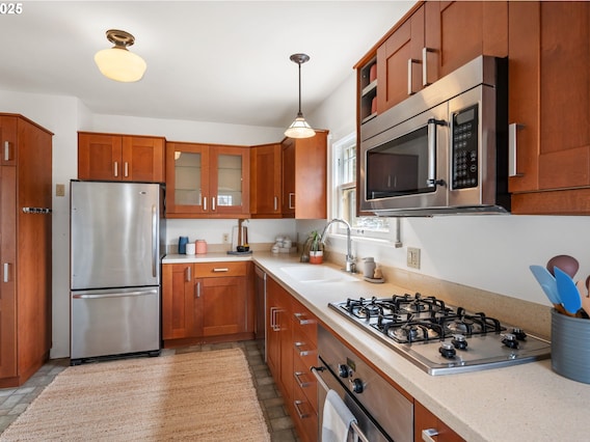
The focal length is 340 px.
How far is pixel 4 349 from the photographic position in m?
2.64

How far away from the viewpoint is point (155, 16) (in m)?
1.96

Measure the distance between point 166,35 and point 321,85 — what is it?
1.28 metres

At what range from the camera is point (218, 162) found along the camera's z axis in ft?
12.5

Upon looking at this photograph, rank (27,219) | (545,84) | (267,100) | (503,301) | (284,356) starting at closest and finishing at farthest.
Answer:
(545,84)
(503,301)
(284,356)
(27,219)
(267,100)

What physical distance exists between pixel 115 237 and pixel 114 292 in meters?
0.49

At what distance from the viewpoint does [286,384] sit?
2.20 m

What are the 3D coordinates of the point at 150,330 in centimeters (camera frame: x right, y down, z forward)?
(-133, 101, 321)

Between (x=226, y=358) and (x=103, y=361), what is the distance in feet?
3.60

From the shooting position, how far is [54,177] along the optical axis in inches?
129

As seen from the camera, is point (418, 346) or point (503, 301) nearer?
point (418, 346)

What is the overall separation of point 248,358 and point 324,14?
278cm

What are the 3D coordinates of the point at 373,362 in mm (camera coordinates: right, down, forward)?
(243, 438, 1052)

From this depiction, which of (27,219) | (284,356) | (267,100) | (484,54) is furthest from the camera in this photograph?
(267,100)

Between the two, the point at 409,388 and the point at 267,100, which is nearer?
the point at 409,388

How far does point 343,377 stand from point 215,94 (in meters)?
2.75

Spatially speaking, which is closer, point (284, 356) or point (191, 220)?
point (284, 356)

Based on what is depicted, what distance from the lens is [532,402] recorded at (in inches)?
29.7

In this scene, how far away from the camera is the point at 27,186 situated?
2.80 metres

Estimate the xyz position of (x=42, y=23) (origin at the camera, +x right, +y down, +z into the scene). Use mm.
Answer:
(-1480, -1160, 2069)

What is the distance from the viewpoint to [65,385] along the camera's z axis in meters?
2.70

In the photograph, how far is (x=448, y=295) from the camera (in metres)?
1.61

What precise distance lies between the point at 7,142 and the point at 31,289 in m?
1.17
